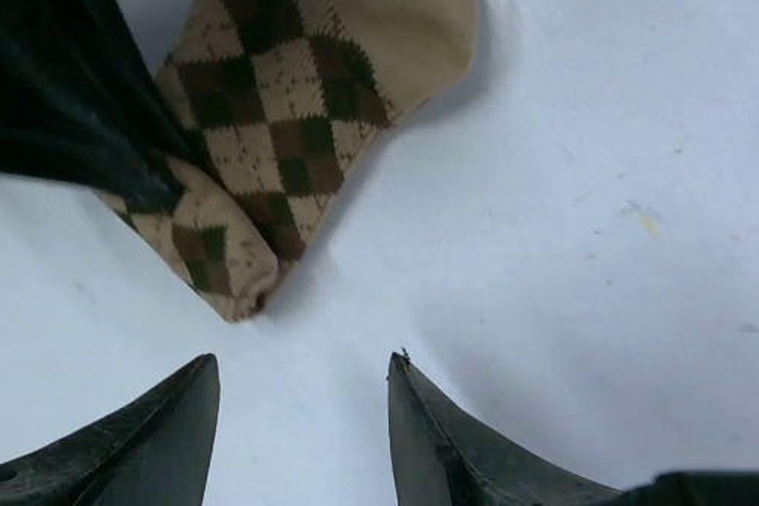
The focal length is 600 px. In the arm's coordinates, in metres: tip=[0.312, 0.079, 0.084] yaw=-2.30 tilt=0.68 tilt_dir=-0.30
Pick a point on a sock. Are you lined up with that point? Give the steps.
Sock: at (315, 40)
Where the gripper would land if lowered vertically: (376, 296)
Error right in the image ≈ -0.018 m
Error up in the image ≈ 0.086 m
Image right, in the arm's axes = (cos(yaw), sin(yaw)) = (cos(-2.30), sin(-2.30)) = (-0.666, -0.746)
Image up, in the arm's axes = (-sin(yaw), cos(yaw)) = (0.746, -0.666)
Move = error right * image right + error up * image up = -0.018 * (-0.666, -0.746) + 0.086 * (0.746, -0.666) = (0.076, -0.044) m
Target = tip + move = (0.312, 0.079) + (0.076, -0.044) = (0.388, 0.035) m
Length of the move = sqrt(0.076^2 + (-0.044)^2) = 0.088 m
Lined up (within 0.02 m)? 0.088 >= 0.02, so no
